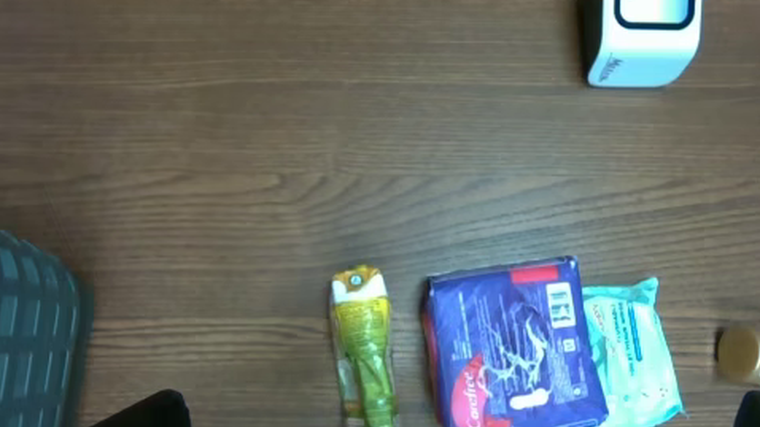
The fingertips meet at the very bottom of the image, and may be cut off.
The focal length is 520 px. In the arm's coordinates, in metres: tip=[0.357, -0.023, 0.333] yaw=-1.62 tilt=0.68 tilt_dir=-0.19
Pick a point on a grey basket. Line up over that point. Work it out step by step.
Grey basket: at (16, 315)
Spot straight below the gripper: (402, 366)
Offset right in the picture ≈ -0.240 m
Offset up in the picture ≈ 0.030 m
Picture right, in the arm's axes = (cos(yaw), sin(yaw)) = (cos(-1.62), sin(-1.62)) = (-0.049, -0.999)
Picture up, in the arm's axes = (-sin(yaw), cos(yaw)) = (0.999, -0.049)
Move = offset right * picture right + offset up * picture up = -0.240 * (-0.049, -0.999) + 0.030 * (0.999, -0.049) = (0.042, 0.238) m
Target = tip + move = (0.357, -0.023) + (0.042, 0.238) = (0.399, 0.215) m
Length of the move = sqrt(0.042^2 + 0.238^2) = 0.242 m
Lined up before moving (within 0.02 m)? 0.242 >= 0.02, so no
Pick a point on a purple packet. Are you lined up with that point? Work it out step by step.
Purple packet: at (515, 376)
Spot straight below the gripper: (402, 366)
Offset right in the picture ≈ 0.081 m
Offset up in the picture ≈ -0.005 m
Picture right, in the arm's axes = (cos(yaw), sin(yaw)) = (cos(-1.62), sin(-1.62)) = (-0.049, -0.999)
Picture up, in the arm's axes = (-sin(yaw), cos(yaw)) = (0.999, -0.049)
Move = offset right * picture right + offset up * picture up = 0.081 * (-0.049, -0.999) + (-0.005) * (0.999, -0.049) = (-0.009, -0.081) m
Target = tip + move = (0.357, -0.023) + (-0.009, -0.081) = (0.348, -0.104) m
Length of the move = sqrt((-0.009)^2 + (-0.081)^2) = 0.081 m
Lined up (within 0.02 m)? 0.081 >= 0.02, so no
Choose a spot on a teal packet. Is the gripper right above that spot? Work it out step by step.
Teal packet: at (632, 357)
Spot straight below the gripper: (402, 366)
Offset right in the picture ≈ 0.183 m
Offset up in the picture ≈ 0.010 m
Picture right, in the arm's axes = (cos(yaw), sin(yaw)) = (cos(-1.62), sin(-1.62)) = (-0.049, -0.999)
Picture up, in the arm's axes = (-sin(yaw), cos(yaw)) = (0.999, -0.049)
Move = offset right * picture right + offset up * picture up = 0.183 * (-0.049, -0.999) + 0.010 * (0.999, -0.049) = (0.001, -0.183) m
Target = tip + move = (0.357, -0.023) + (0.001, -0.183) = (0.358, -0.206) m
Length of the move = sqrt(0.001^2 + (-0.183)^2) = 0.183 m
Lined up (within 0.02 m)? 0.183 >= 0.02, so no
